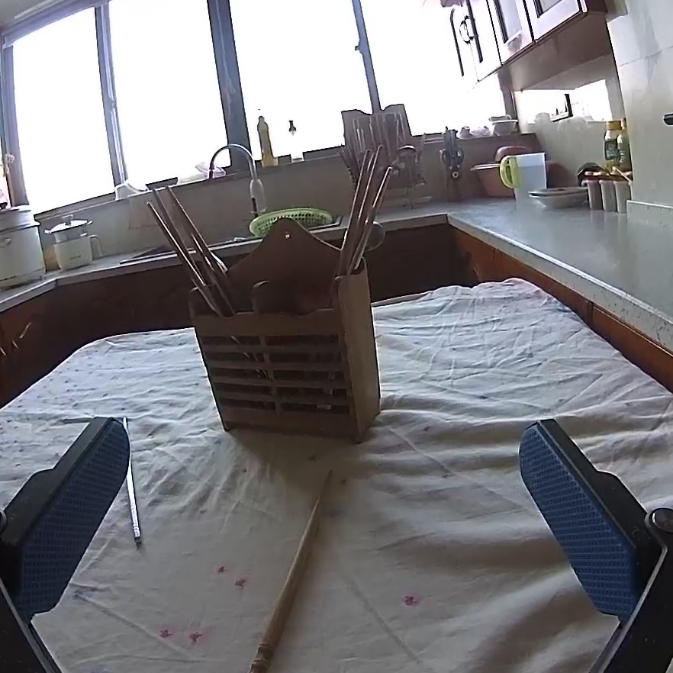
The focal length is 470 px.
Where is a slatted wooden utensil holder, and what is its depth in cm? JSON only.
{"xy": [283, 371], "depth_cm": 39.7}
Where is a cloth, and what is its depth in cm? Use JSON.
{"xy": [445, 623], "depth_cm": 18.6}
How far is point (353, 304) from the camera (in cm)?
38.1
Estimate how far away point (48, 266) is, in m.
1.842
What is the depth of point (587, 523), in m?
0.069
